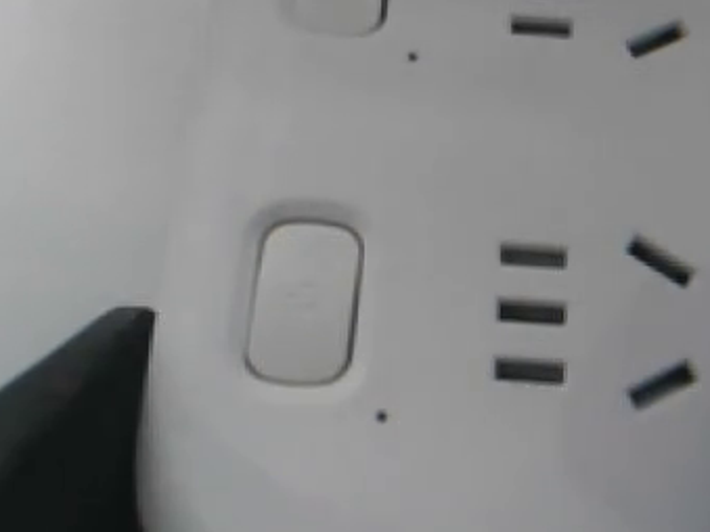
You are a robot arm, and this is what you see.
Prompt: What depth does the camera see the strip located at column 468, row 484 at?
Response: 10.2 centimetres

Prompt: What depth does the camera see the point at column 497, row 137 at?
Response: 11.1 centimetres

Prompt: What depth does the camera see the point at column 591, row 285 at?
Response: 10.6 centimetres

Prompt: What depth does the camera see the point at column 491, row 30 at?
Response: 11.5 centimetres

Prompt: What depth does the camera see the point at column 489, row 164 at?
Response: 11.0 centimetres

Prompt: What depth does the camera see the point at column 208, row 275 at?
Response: 11.1 centimetres

